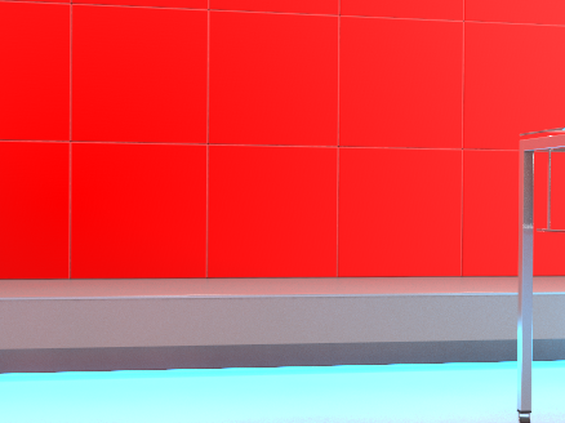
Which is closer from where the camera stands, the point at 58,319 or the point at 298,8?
the point at 58,319

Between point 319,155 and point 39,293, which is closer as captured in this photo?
point 39,293

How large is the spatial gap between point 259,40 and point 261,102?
232mm

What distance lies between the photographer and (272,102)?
4312mm

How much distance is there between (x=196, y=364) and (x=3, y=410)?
34.0 inches

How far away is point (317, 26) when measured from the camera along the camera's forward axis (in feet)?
14.2

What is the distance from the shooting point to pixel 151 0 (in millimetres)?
4223

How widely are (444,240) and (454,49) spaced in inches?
29.3

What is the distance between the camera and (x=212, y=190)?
4272mm

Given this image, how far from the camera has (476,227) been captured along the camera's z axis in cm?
447

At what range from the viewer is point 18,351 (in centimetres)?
356

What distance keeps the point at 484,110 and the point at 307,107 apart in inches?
27.9

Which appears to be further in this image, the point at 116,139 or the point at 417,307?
the point at 116,139

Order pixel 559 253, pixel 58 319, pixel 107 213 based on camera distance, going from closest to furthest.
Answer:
1. pixel 58 319
2. pixel 107 213
3. pixel 559 253

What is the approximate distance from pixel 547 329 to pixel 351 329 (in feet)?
2.14

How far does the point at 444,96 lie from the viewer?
444 centimetres

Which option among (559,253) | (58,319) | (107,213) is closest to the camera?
(58,319)

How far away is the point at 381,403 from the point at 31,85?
1.87 metres

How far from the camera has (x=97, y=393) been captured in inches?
125

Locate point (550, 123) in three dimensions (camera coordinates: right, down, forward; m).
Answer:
(1.06, -0.35, 4.52)

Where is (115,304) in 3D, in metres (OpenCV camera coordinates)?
(-0.50, 0.28, 3.42)

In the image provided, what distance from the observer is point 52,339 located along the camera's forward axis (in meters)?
3.38

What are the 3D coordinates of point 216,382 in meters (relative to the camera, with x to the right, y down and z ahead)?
(-0.20, 0.51, 3.39)
